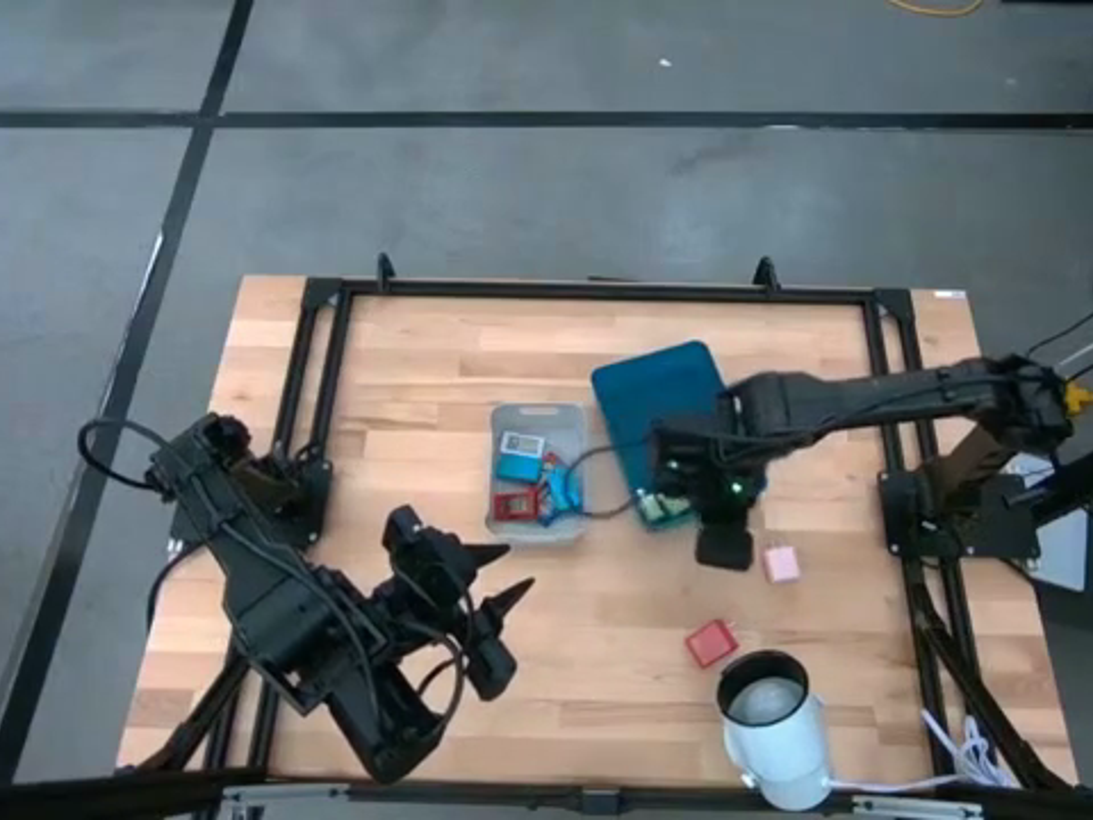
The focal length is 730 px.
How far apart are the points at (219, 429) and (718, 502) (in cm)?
50.7
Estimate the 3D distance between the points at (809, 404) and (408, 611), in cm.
39.5
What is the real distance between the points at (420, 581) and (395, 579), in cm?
3.2
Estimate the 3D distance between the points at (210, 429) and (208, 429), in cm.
0.3
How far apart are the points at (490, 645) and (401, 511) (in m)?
0.147
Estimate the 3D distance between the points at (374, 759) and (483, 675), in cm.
10.9
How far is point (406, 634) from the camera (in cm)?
57.0
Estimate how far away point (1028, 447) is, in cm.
68.5
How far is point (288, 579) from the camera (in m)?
0.505
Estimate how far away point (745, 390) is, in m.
0.693
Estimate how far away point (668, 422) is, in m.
0.715
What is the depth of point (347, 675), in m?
0.517
